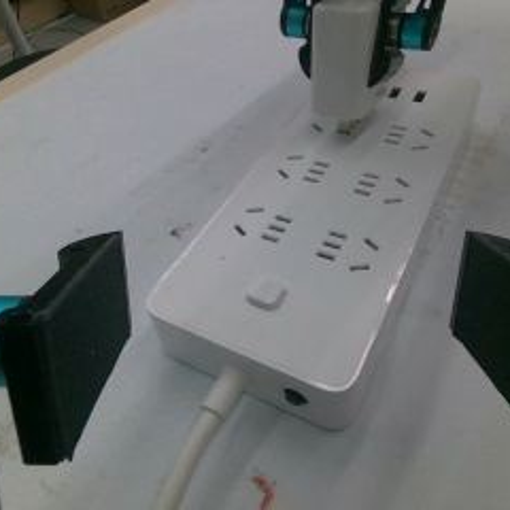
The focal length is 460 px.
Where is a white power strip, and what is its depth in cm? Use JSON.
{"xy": [275, 302], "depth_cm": 17.0}
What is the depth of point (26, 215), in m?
0.28
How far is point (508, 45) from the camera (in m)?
0.35
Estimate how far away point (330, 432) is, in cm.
16.7
